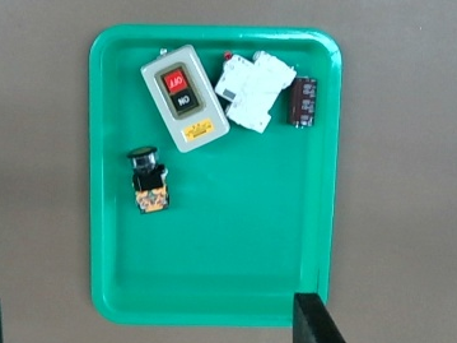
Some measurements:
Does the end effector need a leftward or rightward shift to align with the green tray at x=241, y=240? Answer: Right.
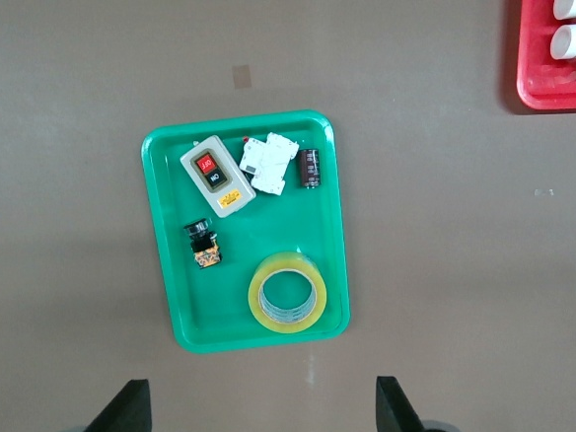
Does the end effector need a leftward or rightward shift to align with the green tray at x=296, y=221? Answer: Right.
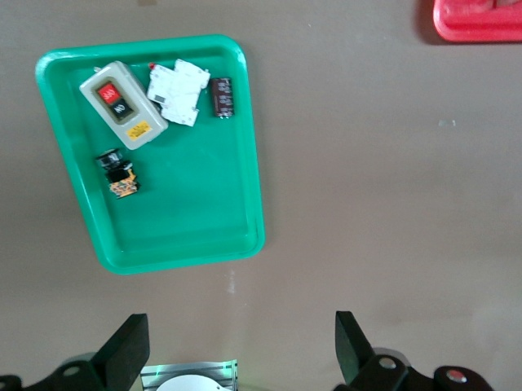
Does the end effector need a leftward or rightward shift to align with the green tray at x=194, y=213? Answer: Left.
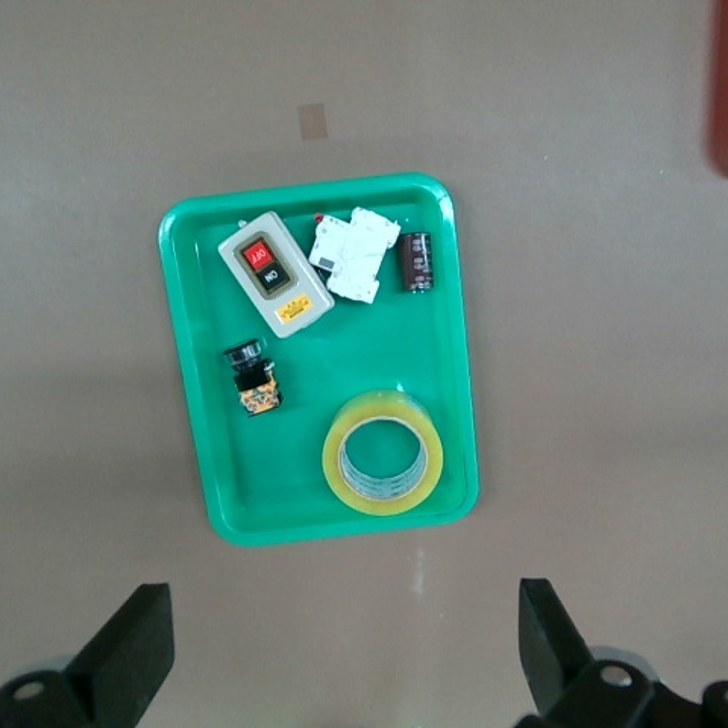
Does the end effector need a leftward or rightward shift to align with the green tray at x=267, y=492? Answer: Left.
